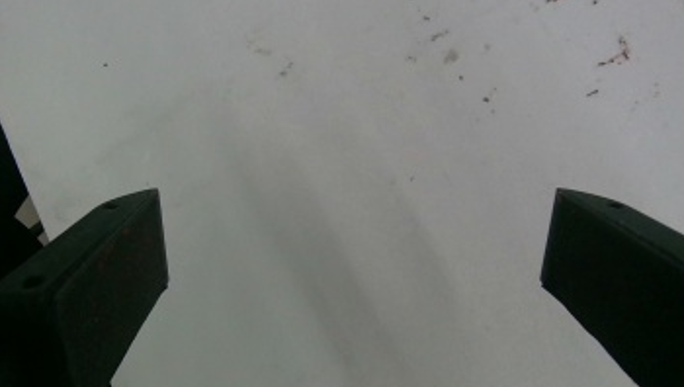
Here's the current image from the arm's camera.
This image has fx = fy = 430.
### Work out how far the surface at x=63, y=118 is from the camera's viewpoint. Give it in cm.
That's 17.7 centimeters.

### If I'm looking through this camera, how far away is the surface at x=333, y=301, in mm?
Its depth is about 168 millimeters.

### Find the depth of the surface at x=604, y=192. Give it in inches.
About 6.7 inches from the camera.

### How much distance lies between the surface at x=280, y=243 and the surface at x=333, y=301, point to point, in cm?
That's roughly 3.1 centimeters.

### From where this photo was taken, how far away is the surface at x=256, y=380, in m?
I'd say 0.166 meters.

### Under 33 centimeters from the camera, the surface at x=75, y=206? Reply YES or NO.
YES

